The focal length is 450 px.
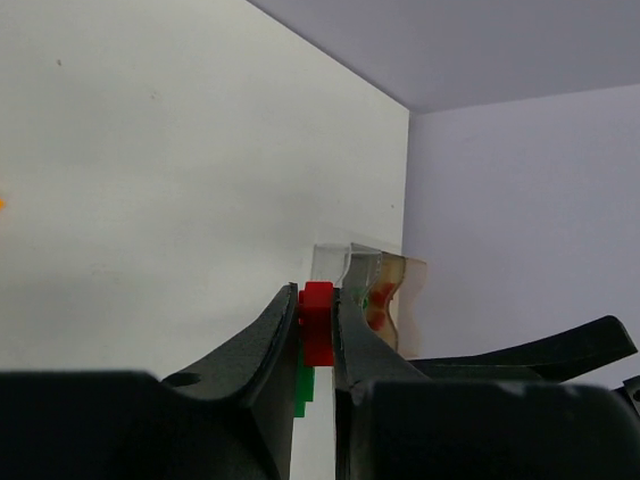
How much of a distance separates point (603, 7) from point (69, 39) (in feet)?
1.75

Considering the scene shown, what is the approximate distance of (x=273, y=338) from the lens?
9.7cm

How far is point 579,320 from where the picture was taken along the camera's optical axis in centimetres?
67.9

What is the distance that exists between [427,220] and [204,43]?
52.7 centimetres

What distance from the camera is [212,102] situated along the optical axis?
0.47 meters

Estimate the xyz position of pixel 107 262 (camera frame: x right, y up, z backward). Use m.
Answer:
(-0.185, -0.019, -0.392)

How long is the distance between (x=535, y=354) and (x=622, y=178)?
1.867 ft

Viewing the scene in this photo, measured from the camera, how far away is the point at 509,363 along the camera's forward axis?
0.23m

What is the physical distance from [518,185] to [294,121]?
411mm

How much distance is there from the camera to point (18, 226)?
0.34 meters

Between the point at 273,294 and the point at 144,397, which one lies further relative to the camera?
the point at 273,294

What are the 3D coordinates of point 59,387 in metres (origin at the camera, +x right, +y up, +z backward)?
(-0.020, -0.011, -0.035)

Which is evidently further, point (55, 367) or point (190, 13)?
point (190, 13)

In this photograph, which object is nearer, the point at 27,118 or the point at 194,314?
the point at 27,118

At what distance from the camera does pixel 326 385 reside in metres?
0.65

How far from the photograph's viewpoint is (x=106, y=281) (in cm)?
39.2

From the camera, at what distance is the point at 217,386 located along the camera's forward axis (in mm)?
67

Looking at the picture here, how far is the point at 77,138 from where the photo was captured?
0.37 m

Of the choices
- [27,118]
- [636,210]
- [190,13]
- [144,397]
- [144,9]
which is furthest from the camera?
[636,210]

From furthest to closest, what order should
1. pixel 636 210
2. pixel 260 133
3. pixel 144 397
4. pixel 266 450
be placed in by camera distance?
pixel 636 210, pixel 260 133, pixel 266 450, pixel 144 397

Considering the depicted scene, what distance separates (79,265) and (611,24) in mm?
619

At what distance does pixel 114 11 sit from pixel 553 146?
0.65 m

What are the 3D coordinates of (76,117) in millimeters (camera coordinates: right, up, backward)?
(-199, 100, -368)
